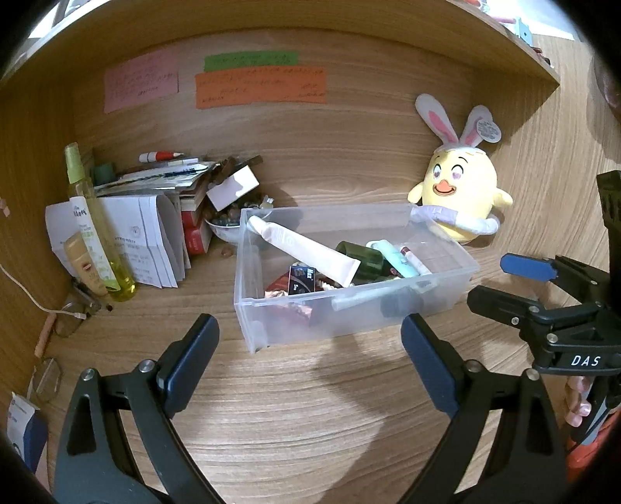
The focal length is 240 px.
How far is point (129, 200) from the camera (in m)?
0.207
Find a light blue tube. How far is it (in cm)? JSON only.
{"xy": [398, 256], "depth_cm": 28.8}
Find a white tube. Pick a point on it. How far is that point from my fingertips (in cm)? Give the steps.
Where the fingertips would meet: at (309, 312), depth ≈ 13.1 cm
White tube: at (307, 248), depth ≈ 26.9 cm
Forward = object depth − fingertip depth = 26.9 − 13.1 = 13.8 cm
Right of the fingertips ≈ -0.3 cm
Down from the fingertips ≈ -3.7 cm
Total distance = √(forward² + right² + down²) = √(13.8² + (-0.3)² + (-3.7)²) = 14.3 cm
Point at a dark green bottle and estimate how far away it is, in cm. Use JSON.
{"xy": [359, 256], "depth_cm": 27.3}
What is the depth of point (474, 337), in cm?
22.5
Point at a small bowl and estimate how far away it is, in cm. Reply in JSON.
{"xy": [227, 229], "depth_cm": 31.6}
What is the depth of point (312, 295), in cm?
18.6
